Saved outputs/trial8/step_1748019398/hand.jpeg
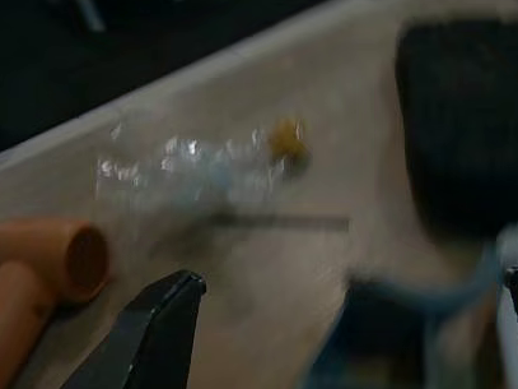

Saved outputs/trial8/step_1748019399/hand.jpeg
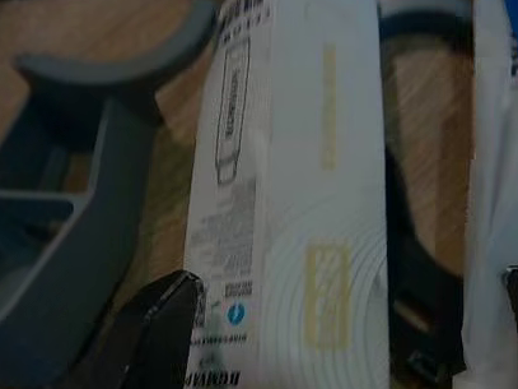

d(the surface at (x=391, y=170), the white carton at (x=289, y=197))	3.8 cm
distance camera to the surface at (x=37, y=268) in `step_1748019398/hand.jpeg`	23.8 cm
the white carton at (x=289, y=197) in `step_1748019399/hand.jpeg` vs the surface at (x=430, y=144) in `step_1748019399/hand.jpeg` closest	The white carton at (x=289, y=197) in `step_1748019399/hand.jpeg`
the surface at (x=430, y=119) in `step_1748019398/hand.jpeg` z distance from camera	26.4 cm
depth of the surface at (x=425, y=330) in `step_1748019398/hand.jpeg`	18.1 cm
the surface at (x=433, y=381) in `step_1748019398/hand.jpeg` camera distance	16.9 cm
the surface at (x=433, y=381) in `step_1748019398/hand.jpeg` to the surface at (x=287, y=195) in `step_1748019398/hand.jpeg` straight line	14.0 cm
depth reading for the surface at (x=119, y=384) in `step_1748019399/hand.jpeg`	7.0 cm
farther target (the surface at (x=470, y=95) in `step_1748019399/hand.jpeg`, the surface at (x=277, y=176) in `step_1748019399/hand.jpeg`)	The surface at (x=470, y=95) in `step_1748019399/hand.jpeg`
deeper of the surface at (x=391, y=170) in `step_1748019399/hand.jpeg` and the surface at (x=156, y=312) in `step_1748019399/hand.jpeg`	The surface at (x=391, y=170) in `step_1748019399/hand.jpeg`
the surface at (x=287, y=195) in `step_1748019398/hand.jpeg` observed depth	28.6 cm
